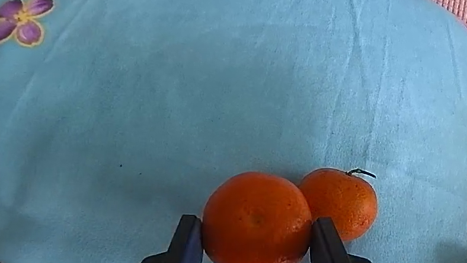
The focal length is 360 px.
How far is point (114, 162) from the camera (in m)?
0.150
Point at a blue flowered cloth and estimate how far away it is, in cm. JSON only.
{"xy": [7, 122], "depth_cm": 14.3}
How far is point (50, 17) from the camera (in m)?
0.174
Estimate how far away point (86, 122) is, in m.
0.154
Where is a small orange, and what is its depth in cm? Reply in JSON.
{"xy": [257, 218], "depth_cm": 10.9}
